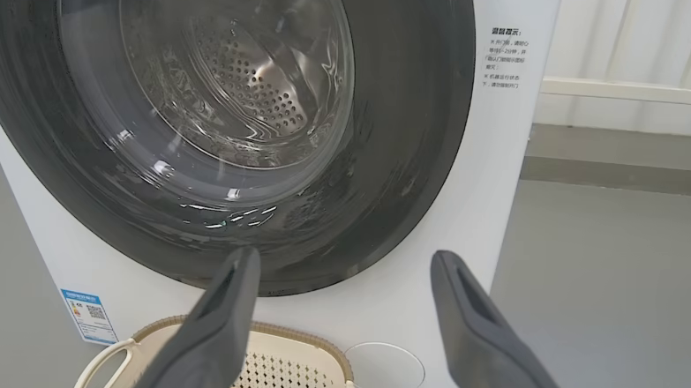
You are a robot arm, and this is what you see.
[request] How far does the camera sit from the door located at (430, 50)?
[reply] approx. 307 millimeters
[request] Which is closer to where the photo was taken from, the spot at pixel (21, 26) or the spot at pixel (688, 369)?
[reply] the spot at pixel (21, 26)
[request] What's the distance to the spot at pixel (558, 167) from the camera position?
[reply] approx. 1123 millimeters
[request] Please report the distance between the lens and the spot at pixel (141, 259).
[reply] approx. 487 millimeters
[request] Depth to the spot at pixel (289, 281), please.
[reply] approx. 450 millimeters
